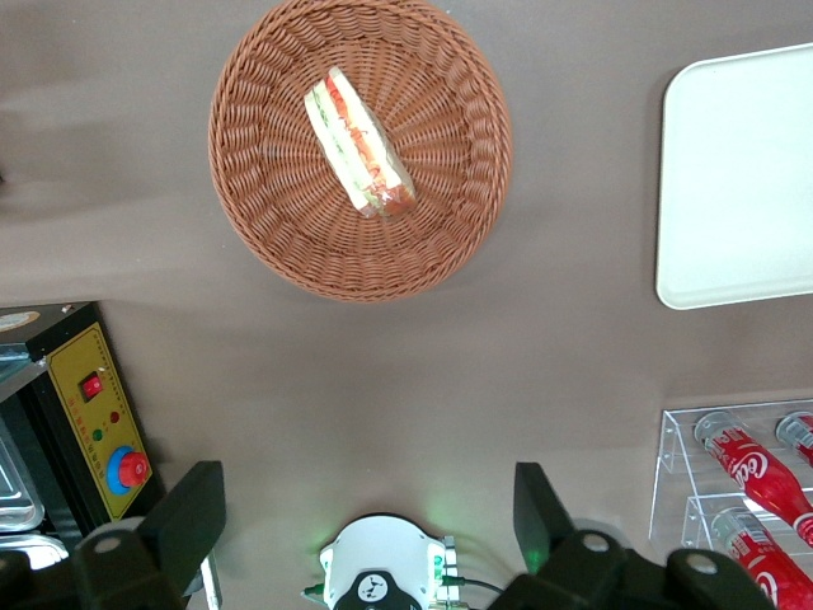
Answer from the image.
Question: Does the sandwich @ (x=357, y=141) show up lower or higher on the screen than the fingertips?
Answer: higher

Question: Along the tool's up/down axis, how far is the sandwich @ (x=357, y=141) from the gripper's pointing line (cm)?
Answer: up 15 cm

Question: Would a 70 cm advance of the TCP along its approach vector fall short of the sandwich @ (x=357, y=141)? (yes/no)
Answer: no

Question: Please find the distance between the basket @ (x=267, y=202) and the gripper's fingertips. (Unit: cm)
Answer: 43 cm

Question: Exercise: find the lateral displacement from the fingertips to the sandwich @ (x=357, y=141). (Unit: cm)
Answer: left 3 cm

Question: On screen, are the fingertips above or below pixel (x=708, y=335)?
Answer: below

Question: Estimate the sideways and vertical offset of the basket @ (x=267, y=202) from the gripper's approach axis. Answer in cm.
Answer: left 14 cm, up 11 cm

